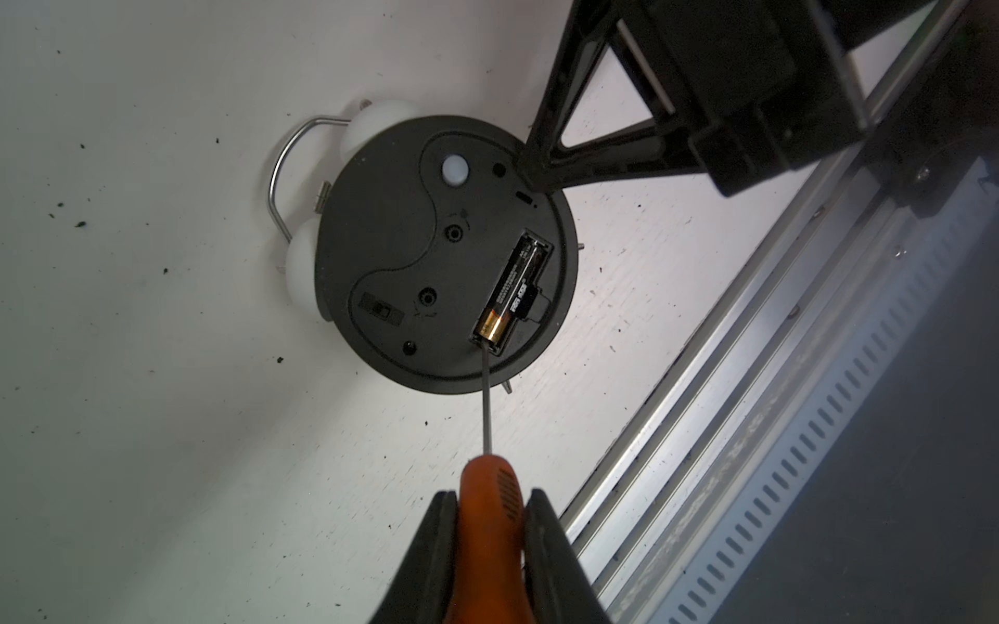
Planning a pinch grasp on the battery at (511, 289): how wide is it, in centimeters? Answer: It's about 1.8 cm across.
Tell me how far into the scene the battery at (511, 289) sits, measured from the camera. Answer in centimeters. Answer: Around 15.5 cm.
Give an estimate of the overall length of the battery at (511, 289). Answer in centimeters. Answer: That's around 5.1 cm.
